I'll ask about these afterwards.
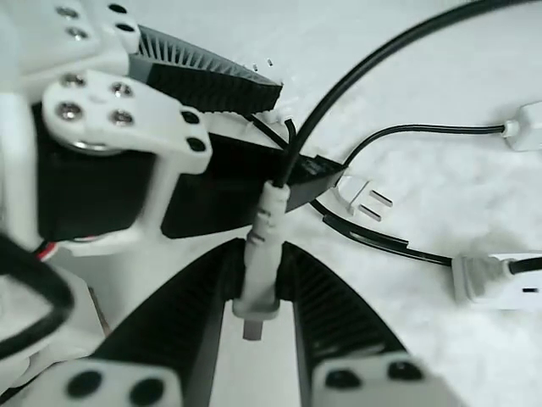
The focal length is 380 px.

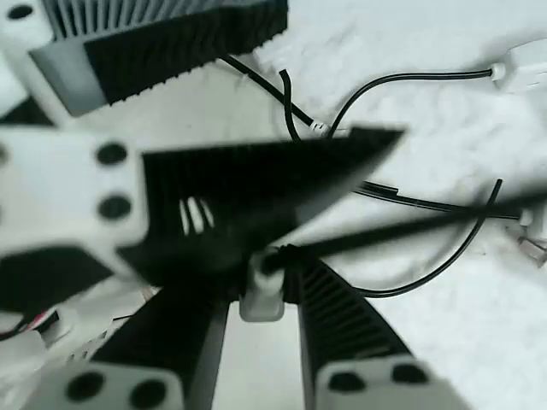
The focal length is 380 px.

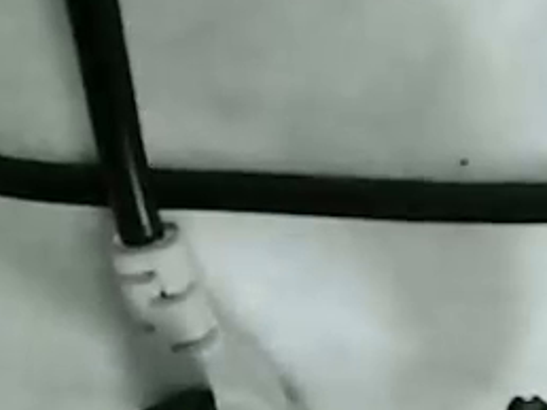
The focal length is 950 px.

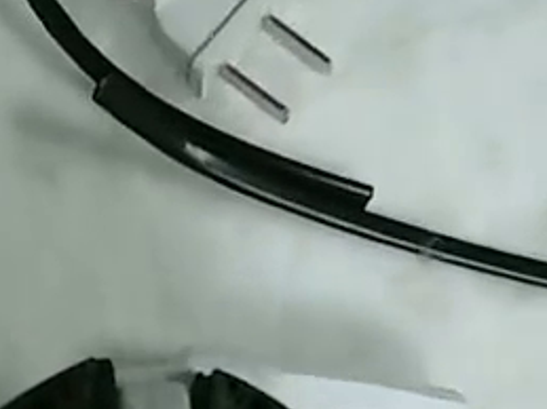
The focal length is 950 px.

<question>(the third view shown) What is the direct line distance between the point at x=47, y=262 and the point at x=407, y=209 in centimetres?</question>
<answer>4.5 centimeters</answer>
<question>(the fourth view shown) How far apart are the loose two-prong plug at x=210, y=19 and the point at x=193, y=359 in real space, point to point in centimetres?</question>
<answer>6.5 centimeters</answer>
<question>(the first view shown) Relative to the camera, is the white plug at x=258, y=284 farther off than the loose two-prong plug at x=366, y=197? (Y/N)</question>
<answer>N</answer>
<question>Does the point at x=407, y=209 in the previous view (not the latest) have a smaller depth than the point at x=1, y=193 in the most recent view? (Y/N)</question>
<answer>Y</answer>
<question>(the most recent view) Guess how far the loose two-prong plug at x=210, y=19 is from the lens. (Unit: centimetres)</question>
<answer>18.1 centimeters</answer>
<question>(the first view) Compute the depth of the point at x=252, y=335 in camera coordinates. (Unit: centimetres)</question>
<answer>13.1 centimeters</answer>
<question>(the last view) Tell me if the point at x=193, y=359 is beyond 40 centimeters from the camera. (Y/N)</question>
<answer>N</answer>
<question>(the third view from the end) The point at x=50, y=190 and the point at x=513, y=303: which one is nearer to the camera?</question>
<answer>the point at x=50, y=190</answer>
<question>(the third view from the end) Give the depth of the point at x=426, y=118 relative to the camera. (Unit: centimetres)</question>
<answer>26.4 centimeters</answer>
